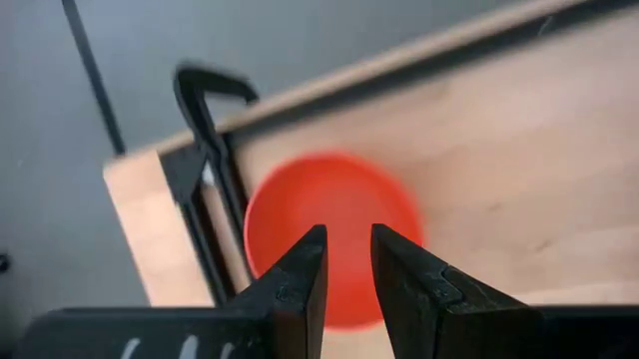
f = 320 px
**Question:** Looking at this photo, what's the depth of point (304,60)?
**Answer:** 108.2 cm

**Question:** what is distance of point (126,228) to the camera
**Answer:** 39.0 cm

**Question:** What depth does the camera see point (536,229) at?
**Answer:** 27.7 cm

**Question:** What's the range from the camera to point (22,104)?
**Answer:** 152.0 cm

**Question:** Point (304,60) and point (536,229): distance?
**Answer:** 95.6 cm

